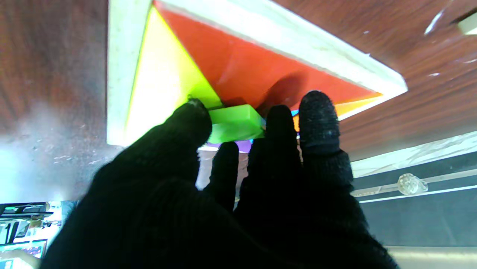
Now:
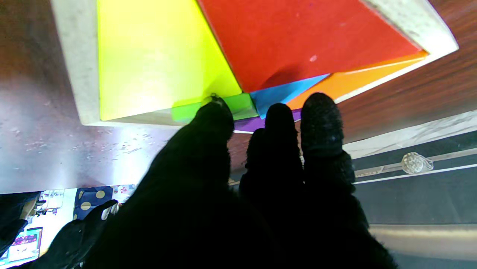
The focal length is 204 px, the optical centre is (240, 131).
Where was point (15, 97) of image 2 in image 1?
[59, 121]
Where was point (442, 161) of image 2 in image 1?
[436, 182]
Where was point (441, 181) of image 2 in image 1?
[435, 202]
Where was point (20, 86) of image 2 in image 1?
[66, 114]
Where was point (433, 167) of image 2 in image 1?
[428, 189]
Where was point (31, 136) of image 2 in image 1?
[61, 151]
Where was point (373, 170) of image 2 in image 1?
[371, 190]
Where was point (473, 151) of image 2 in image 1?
[465, 173]
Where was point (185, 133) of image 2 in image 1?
moved
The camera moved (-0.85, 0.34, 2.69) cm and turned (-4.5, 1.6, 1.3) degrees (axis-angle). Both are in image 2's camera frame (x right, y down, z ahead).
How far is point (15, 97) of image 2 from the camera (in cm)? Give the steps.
In image 1: (59, 121)
Lens distortion: too large to triangulate
Depth by eye ≈ 10.2 cm
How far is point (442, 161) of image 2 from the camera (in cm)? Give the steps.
In image 1: (436, 182)
Lens distortion: small
Corrected for the turn = (436, 182) rotated by (4.5, -1.6, -1.3) degrees = (423, 160)
Parallax in x = 423 − 442 = -19 px
Pixels from centre = 423 − 240 = 183 px
Depth = (focal length × move right − pixels from centre × move ahead) ÷ parallax = (204 × (-0.85) − 183 × 2.69) ÷ (-19) = (-173.4 − 492.27) ÷ (-19) = -665.67 ÷ (-19) = 35.0 cm
